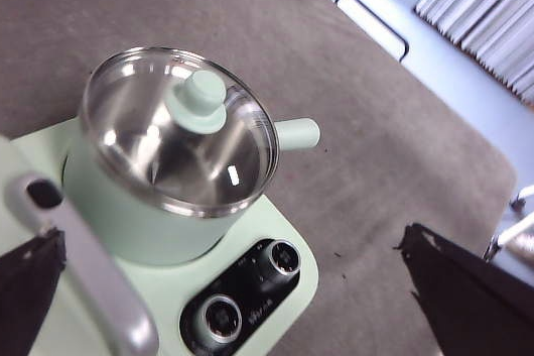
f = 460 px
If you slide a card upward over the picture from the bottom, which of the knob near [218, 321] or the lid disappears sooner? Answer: The knob
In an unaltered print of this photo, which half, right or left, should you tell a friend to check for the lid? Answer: Left
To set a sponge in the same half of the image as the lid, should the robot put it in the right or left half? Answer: Left
